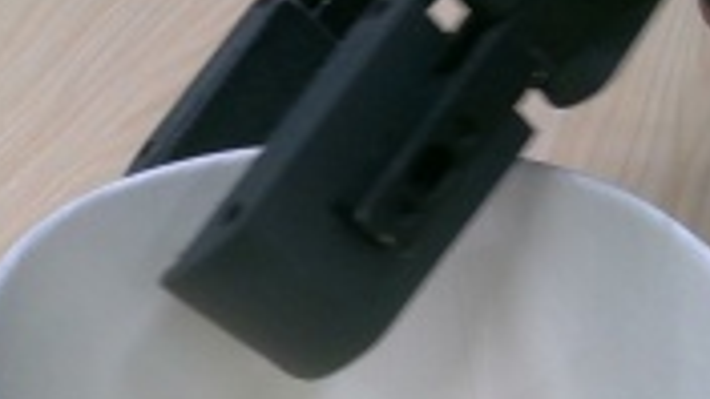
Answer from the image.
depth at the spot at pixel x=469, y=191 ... 10.0 cm
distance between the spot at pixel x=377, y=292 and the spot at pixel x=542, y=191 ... 2.1 cm
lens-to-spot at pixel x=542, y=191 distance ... 9.6 cm
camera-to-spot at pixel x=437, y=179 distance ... 9.9 cm
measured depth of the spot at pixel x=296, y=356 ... 9.9 cm
